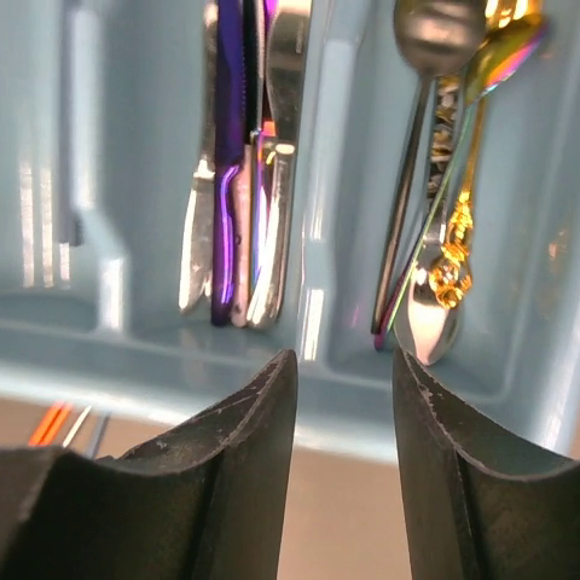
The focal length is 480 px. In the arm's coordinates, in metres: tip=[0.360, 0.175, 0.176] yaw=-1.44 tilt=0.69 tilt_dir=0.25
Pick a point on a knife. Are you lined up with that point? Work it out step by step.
Knife: at (285, 47)
Spot straight below the gripper: (370, 281)
Error right in the picture ≈ -0.051 m
Error up in the picture ≈ 0.137 m
Picture right, in the arm's axes = (cos(yaw), sin(yaw)) = (cos(-1.44), sin(-1.44)) = (0.130, -0.991)
Picture up, in the arm's axes = (-sin(yaw), cos(yaw)) = (0.991, 0.130)
Move = error right × picture right + error up × picture up = -0.051 × (0.130, -0.991) + 0.137 × (0.991, 0.130) = (0.129, 0.068) m
Target = tip + move = (0.360, 0.175) + (0.129, 0.068) = (0.489, 0.243) m
Distance to move = √(0.129² + 0.068²) = 0.146 m
Lined up (within 0.02 m)? 0.146 ≥ 0.02, so no
